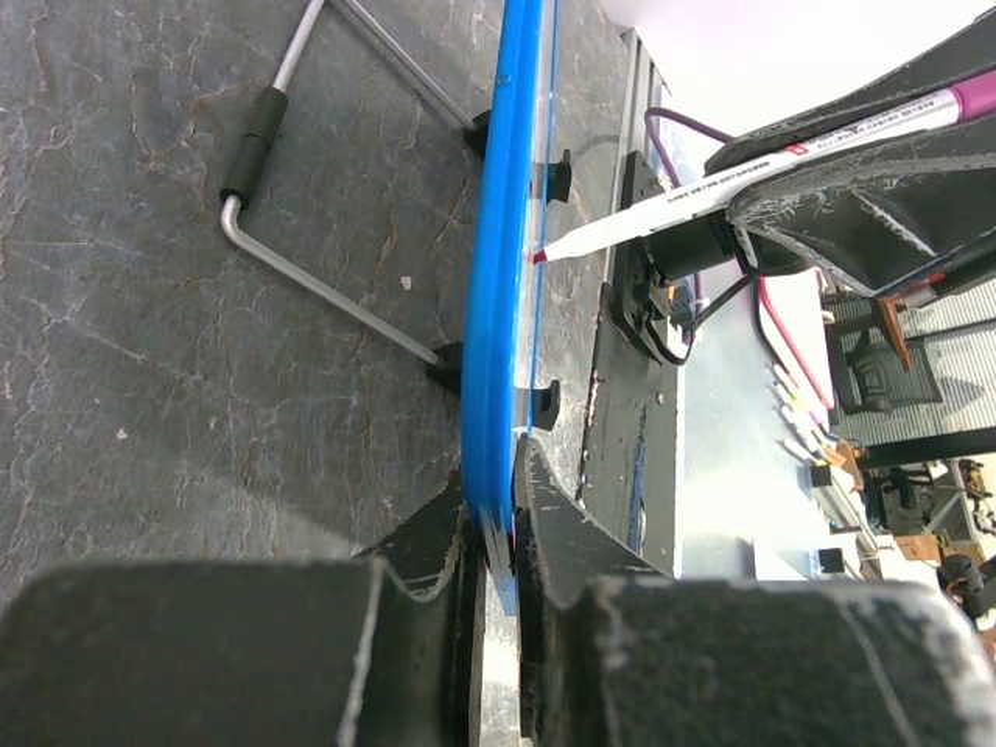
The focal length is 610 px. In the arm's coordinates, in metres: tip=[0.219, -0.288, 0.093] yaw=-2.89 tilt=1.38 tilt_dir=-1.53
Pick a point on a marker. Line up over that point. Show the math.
Marker: pixel (970, 100)
Where the gripper would land: (296, 506)
Offset right in the image: about 0.074 m
Offset up in the image: about 0.098 m
Image right, in the arm's axes = (cos(yaw), sin(yaw)) = (cos(-2.89), sin(-2.89)) = (-0.969, -0.249)
Image up, in the arm's axes = (-sin(yaw), cos(yaw)) = (0.249, -0.969)
Move = offset right * image right + offset up * image up = 0.074 * (-0.969, -0.249) + 0.098 * (0.249, -0.969) = (-0.047, -0.113) m
Target = tip + move = (0.219, -0.288) + (-0.047, -0.113) = (0.172, -0.401) m
Distance to move = sqrt((-0.047)^2 + (-0.113)^2) = 0.122 m
Already lined up (within 0.02 m)? 0.122 >= 0.02, so no
